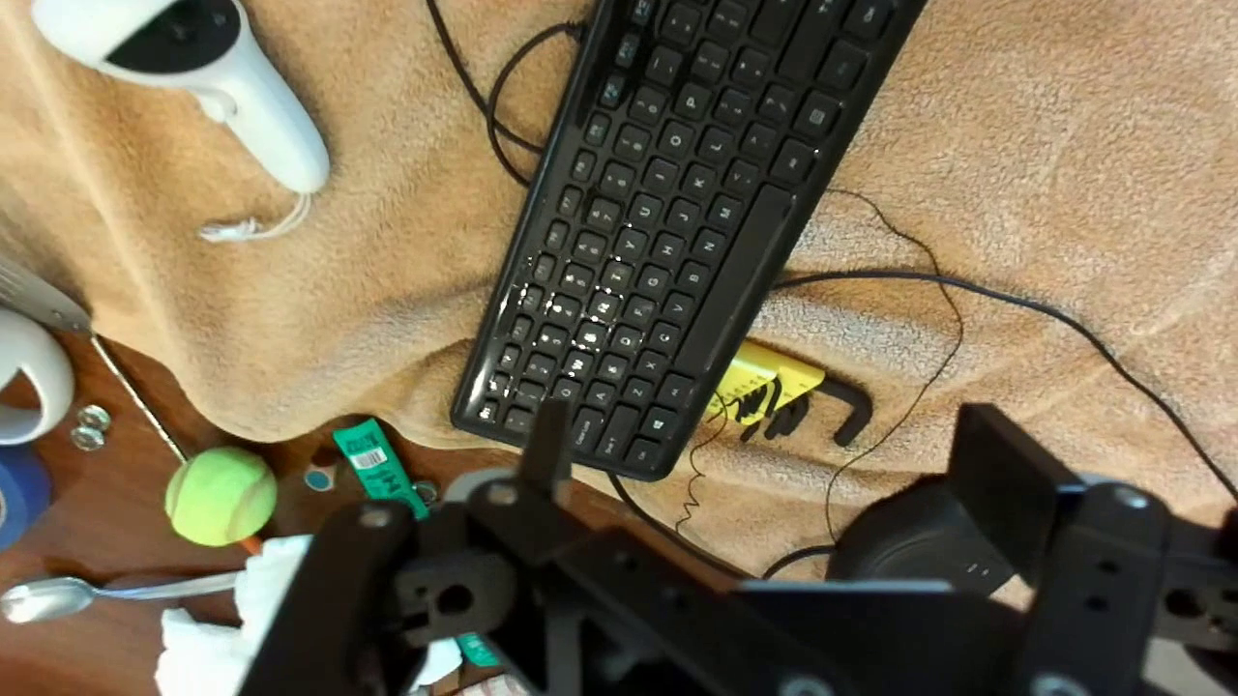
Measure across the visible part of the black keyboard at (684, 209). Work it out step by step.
Real size ≈ 13.6 cm
Edge pixels: (550, 138), (784, 263)
Size in pixels = √((784 - 550)² + (263 - 138)²) = 265 px
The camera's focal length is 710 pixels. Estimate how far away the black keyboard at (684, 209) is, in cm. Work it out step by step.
Depth = focal length · real size / size in pixels = 710 · 13.6 / 265 = 36.4 cm
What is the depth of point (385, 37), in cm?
34.6
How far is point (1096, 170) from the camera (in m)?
0.370
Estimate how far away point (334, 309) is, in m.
0.423
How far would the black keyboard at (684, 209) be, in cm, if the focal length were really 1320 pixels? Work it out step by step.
Depth = focal length · real size / size in pixels = 1320 · 13.6 / 265 = 67.7 cm
